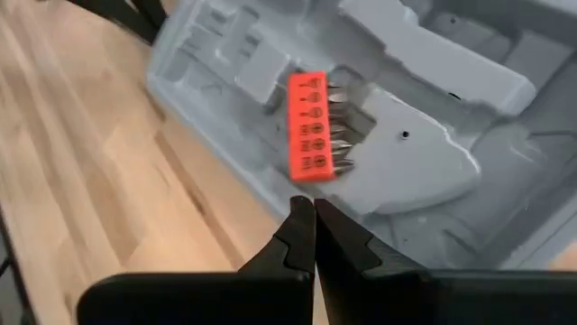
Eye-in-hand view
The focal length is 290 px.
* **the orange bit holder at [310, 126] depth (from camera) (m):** 0.119
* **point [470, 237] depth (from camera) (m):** 0.099
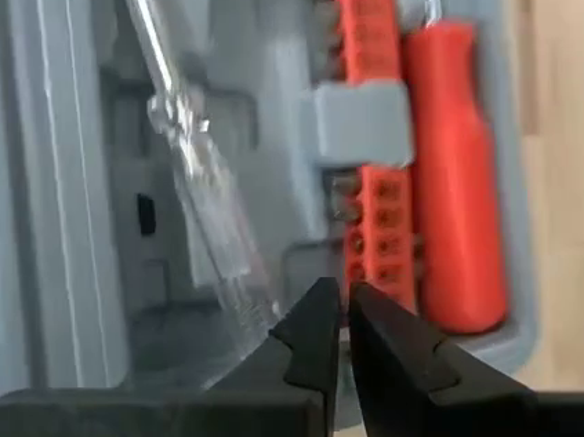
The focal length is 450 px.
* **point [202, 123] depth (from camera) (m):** 0.107
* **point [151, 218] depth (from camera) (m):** 0.104
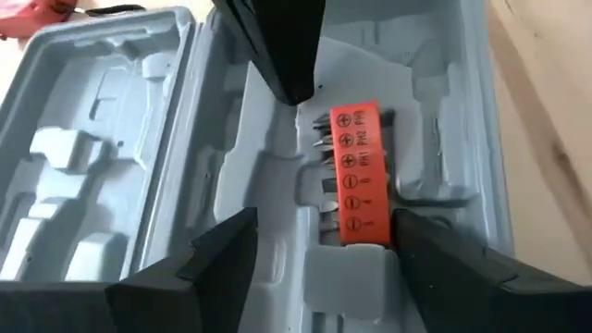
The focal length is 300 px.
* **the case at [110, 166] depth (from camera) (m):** 0.164
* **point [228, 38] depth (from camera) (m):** 0.157
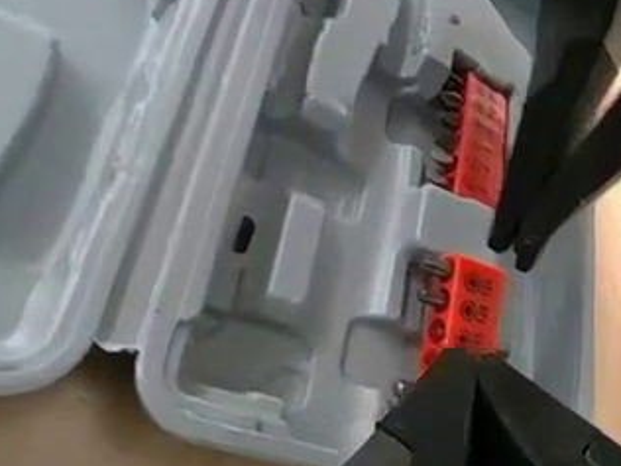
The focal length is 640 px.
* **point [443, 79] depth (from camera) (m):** 0.204
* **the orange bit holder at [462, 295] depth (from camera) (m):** 0.166
